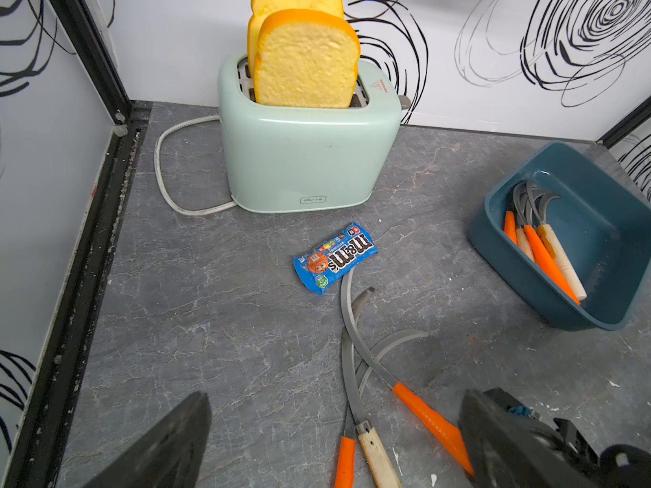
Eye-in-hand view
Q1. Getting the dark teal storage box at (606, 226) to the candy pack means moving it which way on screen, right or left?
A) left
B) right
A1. A) left

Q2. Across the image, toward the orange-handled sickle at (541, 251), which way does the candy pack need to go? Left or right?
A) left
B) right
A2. B) right

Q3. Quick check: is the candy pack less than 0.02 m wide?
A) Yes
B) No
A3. B) No

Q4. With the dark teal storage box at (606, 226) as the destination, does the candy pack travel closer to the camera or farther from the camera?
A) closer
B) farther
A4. B) farther

